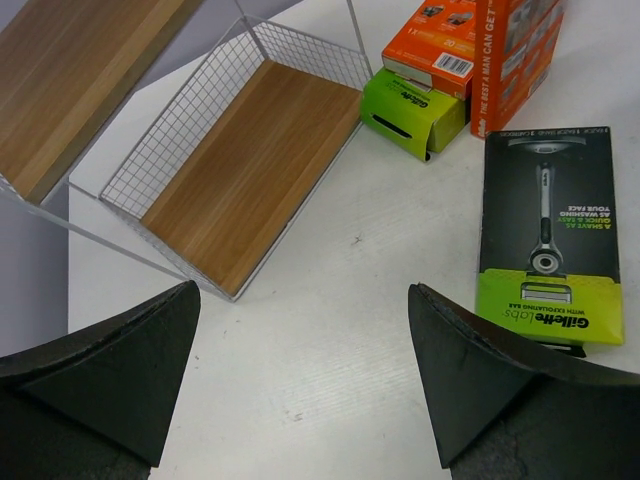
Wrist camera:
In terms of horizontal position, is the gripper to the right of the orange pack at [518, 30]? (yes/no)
no
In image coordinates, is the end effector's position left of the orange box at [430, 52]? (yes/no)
yes
